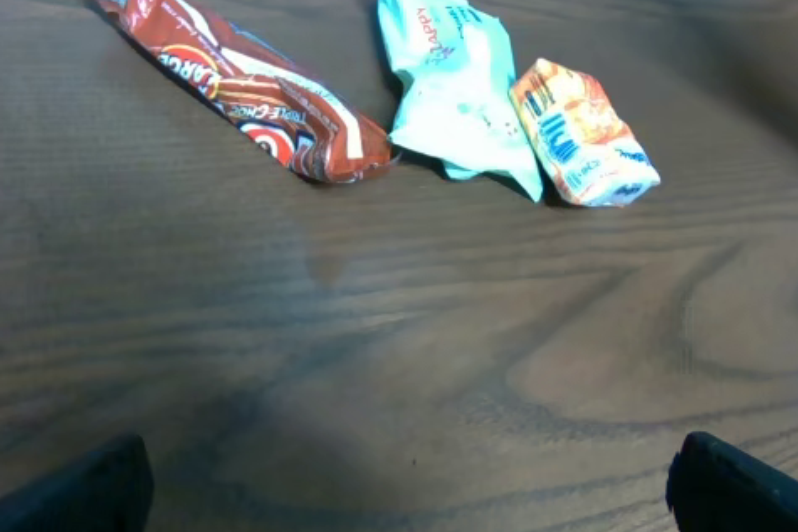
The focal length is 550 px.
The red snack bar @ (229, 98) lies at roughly 22.7 cm from the camera.
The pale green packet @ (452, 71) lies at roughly 26.0 cm from the camera.
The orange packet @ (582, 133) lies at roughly 25.4 cm from the camera.
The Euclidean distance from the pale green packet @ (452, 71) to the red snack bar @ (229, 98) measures 10.4 cm.
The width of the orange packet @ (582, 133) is 4.4 cm.
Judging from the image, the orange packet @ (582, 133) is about 8.2 cm long.
